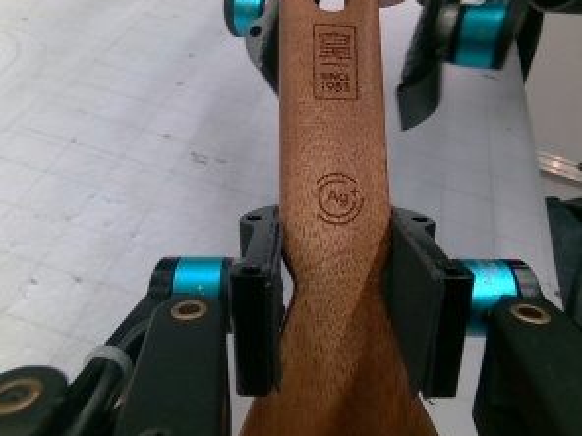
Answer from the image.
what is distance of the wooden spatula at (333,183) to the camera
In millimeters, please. About 94 mm.
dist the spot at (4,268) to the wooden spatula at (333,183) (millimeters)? About 125 mm.
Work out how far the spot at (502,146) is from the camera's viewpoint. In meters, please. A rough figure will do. About 0.23 m.
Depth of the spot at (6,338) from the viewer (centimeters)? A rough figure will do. About 13 cm.
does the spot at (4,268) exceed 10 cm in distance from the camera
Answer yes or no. Yes.
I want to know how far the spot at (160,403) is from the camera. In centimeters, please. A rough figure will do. About 5 cm.
